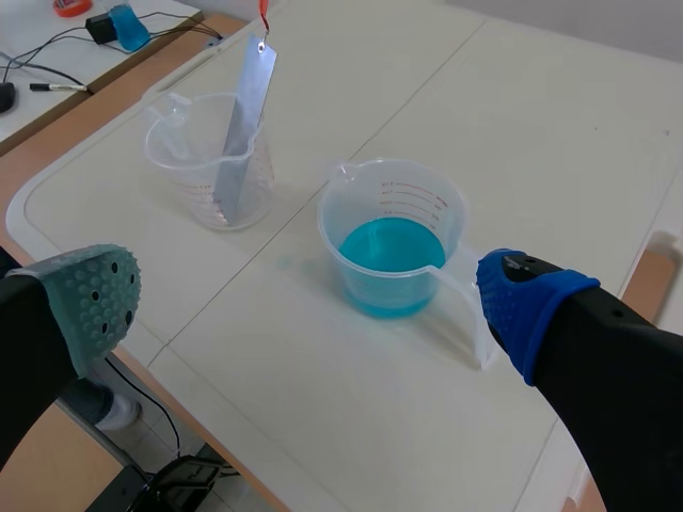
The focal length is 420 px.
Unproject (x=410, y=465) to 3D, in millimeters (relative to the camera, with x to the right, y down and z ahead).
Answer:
(40, 136, 266)

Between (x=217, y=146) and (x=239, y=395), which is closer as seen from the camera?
(x=239, y=395)

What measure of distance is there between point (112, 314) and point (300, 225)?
282 mm

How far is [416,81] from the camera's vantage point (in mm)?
472

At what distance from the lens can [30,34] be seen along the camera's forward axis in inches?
40.56

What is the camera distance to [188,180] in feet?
1.030

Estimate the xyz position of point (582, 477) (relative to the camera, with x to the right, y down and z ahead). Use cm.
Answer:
(14.6, 14.0, 25.7)

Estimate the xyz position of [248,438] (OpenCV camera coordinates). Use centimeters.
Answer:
(-6.8, 12.7, 28.5)

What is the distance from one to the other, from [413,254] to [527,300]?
0.234 meters

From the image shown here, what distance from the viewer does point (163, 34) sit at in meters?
0.976

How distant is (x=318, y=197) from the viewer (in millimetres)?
392

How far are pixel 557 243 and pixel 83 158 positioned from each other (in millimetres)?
478

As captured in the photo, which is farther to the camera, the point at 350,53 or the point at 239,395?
the point at 350,53

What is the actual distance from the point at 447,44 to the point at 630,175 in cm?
26.2

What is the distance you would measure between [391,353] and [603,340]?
24.1 centimetres

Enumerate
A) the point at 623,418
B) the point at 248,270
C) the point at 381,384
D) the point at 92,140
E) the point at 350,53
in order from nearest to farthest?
the point at 623,418
the point at 381,384
the point at 248,270
the point at 92,140
the point at 350,53

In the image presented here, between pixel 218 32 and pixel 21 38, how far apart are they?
1.633 feet

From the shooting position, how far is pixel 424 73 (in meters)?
0.478

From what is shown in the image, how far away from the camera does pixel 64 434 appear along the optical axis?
508 mm

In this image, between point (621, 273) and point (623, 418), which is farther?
point (621, 273)

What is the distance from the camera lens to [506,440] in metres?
0.269

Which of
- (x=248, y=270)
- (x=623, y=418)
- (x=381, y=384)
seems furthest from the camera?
(x=248, y=270)

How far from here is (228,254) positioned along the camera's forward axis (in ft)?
1.207
